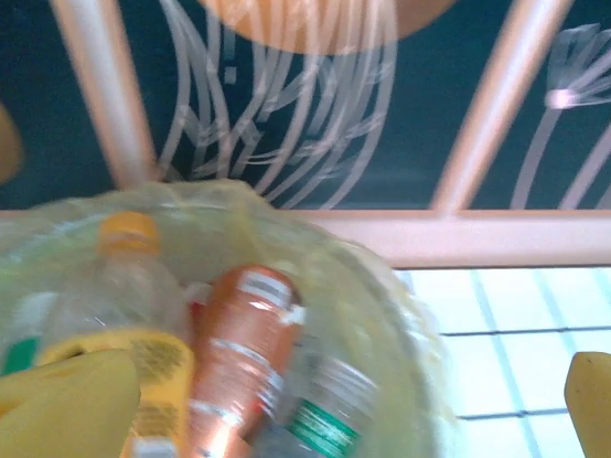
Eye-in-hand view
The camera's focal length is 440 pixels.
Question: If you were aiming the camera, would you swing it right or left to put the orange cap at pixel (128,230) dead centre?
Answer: left

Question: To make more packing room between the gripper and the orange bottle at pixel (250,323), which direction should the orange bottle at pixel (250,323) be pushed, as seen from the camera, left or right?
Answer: left

